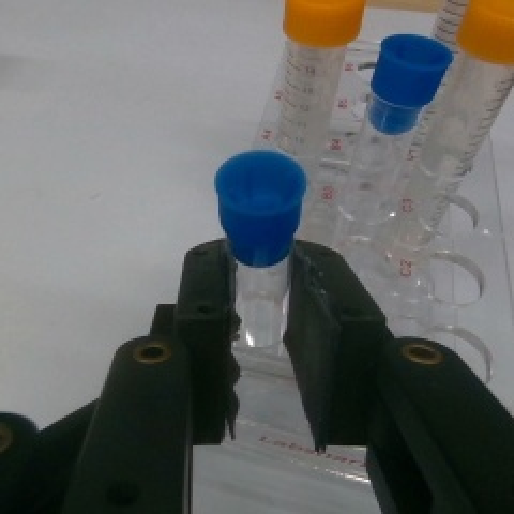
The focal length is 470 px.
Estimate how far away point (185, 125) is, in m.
0.280
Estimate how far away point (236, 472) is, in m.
0.163
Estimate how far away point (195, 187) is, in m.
0.248
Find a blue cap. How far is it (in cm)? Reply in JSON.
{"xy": [260, 180], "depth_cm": 7.4}
